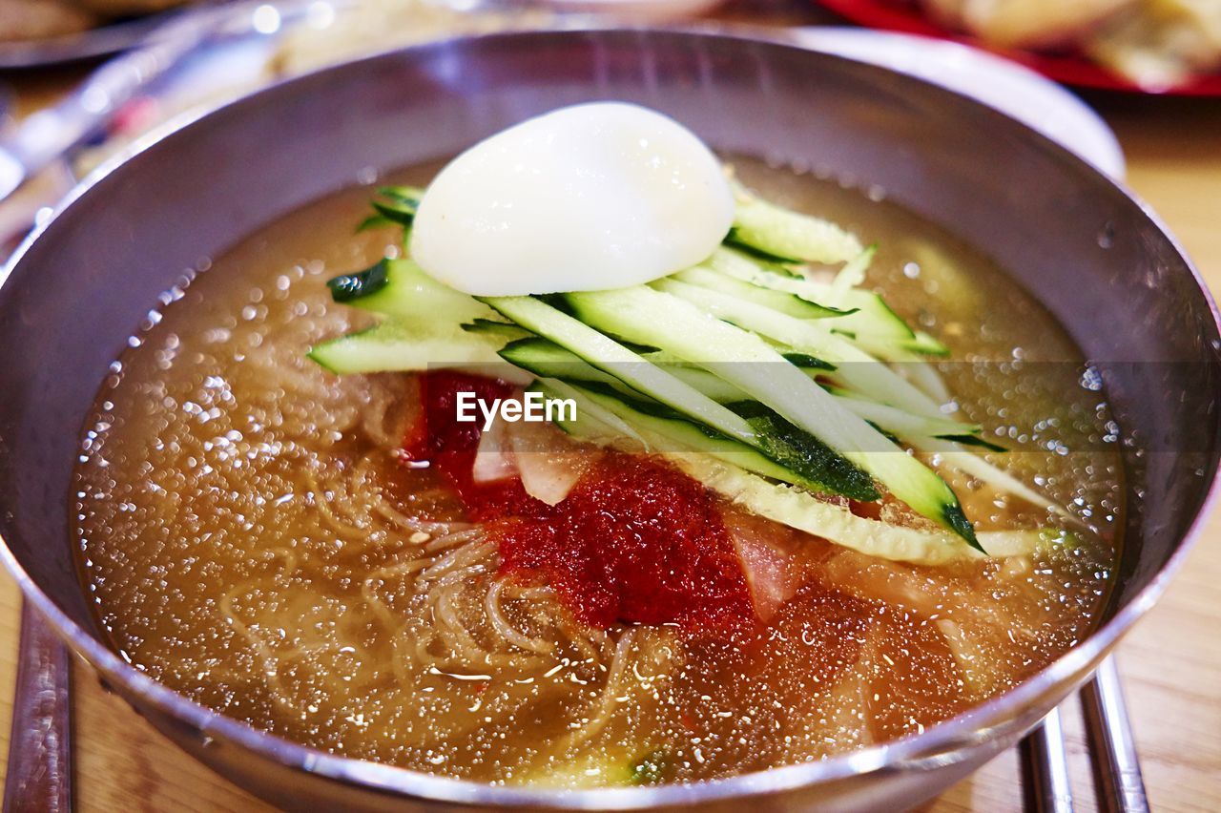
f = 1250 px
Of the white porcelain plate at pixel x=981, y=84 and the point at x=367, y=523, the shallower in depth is the point at x=367, y=523.
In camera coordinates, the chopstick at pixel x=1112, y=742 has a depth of 19.8 cm.
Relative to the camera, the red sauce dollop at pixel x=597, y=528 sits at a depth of 20.2 cm.
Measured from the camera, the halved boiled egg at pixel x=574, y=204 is 21.3 cm away.
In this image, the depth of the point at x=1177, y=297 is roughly 21.4 cm.
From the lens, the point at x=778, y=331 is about 21.1 cm away.
